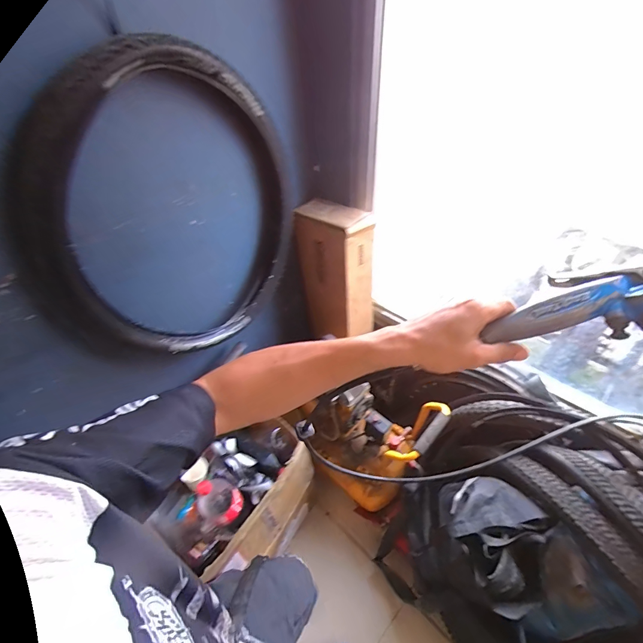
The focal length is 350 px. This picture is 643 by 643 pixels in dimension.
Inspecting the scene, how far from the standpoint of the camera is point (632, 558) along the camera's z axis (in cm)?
71.0

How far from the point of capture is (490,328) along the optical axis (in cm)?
38.0

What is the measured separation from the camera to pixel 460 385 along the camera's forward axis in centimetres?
114.1

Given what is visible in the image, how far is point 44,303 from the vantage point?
0.69 m

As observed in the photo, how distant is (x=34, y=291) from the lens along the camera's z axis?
667 millimetres

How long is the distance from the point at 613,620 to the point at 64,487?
46.58 inches

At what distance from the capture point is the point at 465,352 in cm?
35.2

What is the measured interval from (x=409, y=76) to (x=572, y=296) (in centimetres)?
77.3

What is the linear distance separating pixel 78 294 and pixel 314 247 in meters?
0.64

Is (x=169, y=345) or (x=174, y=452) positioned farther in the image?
(x=169, y=345)

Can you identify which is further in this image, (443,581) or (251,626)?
(443,581)

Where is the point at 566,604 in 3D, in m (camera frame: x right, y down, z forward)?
(0.587, 0.677, 0.841)

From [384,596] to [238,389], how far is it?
1.12 metres

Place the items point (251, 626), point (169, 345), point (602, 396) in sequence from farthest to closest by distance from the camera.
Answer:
1. point (602, 396)
2. point (169, 345)
3. point (251, 626)

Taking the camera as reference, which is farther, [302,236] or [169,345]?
[302,236]

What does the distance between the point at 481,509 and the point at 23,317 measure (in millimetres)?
1103

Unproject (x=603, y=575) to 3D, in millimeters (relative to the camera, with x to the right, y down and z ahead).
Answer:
(647, 583, 806)

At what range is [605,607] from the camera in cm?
81.9

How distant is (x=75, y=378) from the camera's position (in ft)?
2.64

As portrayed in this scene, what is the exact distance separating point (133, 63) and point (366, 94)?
54.2 centimetres

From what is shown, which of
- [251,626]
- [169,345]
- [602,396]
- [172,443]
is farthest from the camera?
[602,396]

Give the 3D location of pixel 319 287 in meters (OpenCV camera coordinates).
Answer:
(-0.007, -0.115, 1.192)

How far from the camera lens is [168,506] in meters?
1.02
